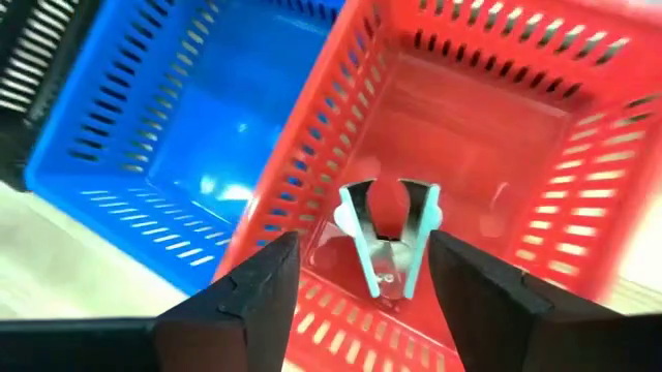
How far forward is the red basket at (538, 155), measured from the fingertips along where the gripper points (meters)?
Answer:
0.051 meters along the approach axis.
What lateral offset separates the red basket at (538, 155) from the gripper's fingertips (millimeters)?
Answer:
81 millimeters right, approximately.
